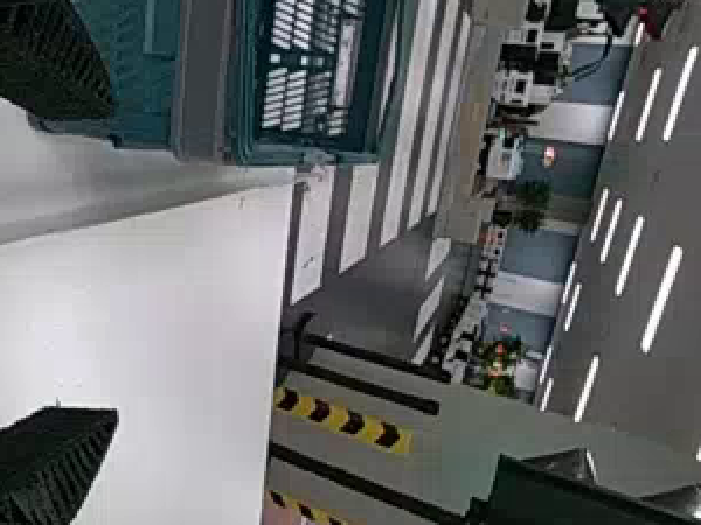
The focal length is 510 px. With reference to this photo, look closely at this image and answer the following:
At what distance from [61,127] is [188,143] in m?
0.12

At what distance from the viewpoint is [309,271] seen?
2.93 m

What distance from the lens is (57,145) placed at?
36.0 cm

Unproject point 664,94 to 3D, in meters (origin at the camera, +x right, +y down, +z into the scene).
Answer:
(4.957, -2.676, 8.452)

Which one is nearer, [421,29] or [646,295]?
[421,29]

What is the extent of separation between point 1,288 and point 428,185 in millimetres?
5544

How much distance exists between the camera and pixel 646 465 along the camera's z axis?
2.71 meters

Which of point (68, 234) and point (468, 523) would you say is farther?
point (468, 523)

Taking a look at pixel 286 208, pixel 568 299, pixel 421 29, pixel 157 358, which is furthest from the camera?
pixel 568 299

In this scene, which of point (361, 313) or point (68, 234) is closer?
point (68, 234)

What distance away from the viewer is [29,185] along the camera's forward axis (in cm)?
34.1

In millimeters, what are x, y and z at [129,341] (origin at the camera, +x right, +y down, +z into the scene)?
(-214, 77, 472)

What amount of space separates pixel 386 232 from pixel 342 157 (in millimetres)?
4022

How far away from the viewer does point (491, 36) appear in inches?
268.38

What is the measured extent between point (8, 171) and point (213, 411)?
424 mm

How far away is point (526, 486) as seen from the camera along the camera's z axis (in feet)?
5.61

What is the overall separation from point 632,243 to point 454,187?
3280mm

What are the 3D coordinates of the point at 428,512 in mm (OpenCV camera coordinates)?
(257, 835, 1710)

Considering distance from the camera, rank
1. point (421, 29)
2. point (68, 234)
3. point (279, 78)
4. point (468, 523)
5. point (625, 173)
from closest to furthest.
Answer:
point (68, 234), point (279, 78), point (468, 523), point (421, 29), point (625, 173)

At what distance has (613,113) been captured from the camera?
1367.3 centimetres

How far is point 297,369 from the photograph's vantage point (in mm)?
2672

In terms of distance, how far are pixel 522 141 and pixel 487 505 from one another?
27.323 ft

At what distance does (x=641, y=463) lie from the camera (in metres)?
2.71
